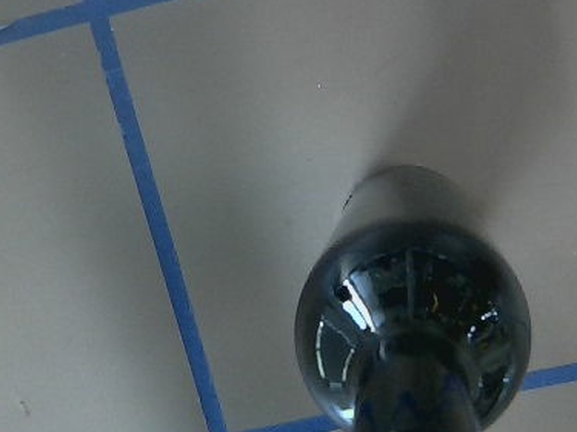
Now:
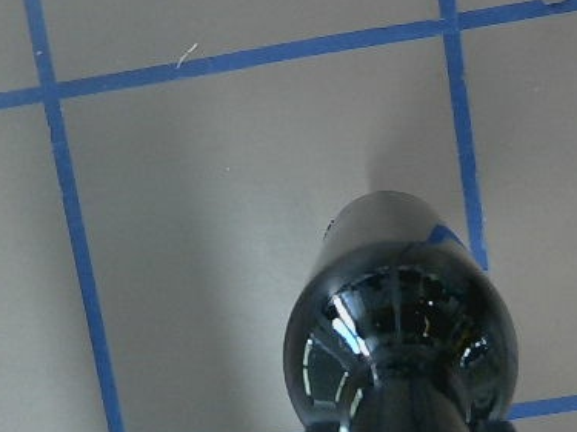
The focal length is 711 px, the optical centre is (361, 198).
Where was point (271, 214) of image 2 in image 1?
[375, 137]
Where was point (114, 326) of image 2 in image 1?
[198, 285]
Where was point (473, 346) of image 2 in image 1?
moved
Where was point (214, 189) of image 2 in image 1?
[305, 112]
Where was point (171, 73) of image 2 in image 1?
out of view
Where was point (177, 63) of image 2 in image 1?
out of view
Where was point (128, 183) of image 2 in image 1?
[200, 113]
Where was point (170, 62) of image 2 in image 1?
out of view
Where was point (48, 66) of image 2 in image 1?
out of view
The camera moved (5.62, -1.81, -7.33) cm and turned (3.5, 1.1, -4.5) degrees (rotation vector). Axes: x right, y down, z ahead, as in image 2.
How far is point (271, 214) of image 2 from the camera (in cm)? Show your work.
In image 1: (375, 137)
Lens distortion: small
With the camera's turn undone = (375, 137) rotated by (-3.5, -1.1, 4.5) degrees = (364, 181)
Shift in x = 364 - 271 = 93 px
Pixels from centre = 364 - 361 = 3 px
Depth = (focal length * move right - pixels from centre * move ahead) / shift = (711 * 5.62 - 3 * (-7.33)) / 93 = (3995.82 - (-21.99)) / 93 = 4017.81 / 93 = 43.2 cm
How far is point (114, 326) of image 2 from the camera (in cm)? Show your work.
In image 1: (198, 285)
Lens distortion: small
With the camera's turn undone = (198, 285) rotated by (-3.5, -1.1, 4.5) degrees = (174, 316)
Shift in x = 174 - 114 = 60 px
Pixels from centre = 174 - 361 = -187 px
Depth = (focal length * move right - pixels from centre * move ahead) / shift = (711 * 5.62 - (-187) * (-7.33)) / 60 = (3995.82 - 1370.71) / 60 = 2625.11 / 60 = 43.8 cm
